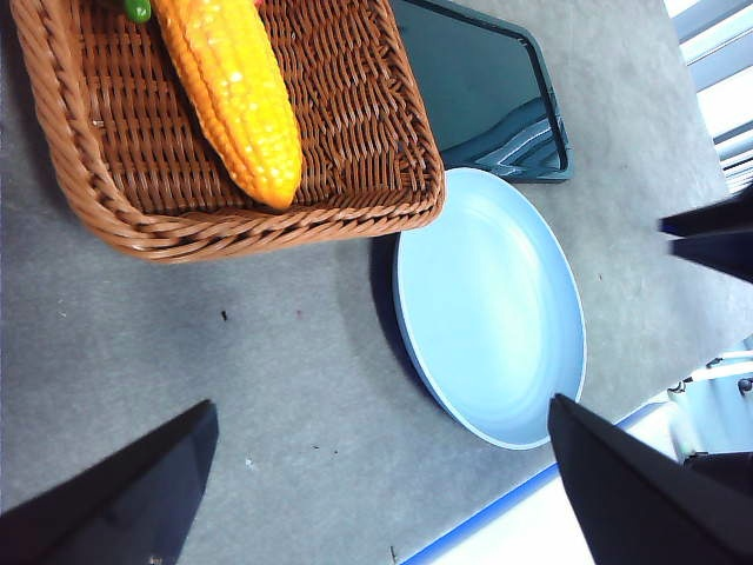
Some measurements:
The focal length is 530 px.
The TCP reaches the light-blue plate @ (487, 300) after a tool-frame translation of 0.078 m right, 0.085 m down and 0.274 m forward.
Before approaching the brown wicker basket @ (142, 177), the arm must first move 0.116 m left and 0.029 m up.
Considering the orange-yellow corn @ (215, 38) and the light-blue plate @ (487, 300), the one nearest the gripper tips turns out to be the orange-yellow corn.
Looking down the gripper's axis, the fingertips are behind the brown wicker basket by 0.150 m.
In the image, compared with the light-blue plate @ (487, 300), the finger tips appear lower.
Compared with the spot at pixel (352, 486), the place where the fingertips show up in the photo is higher.
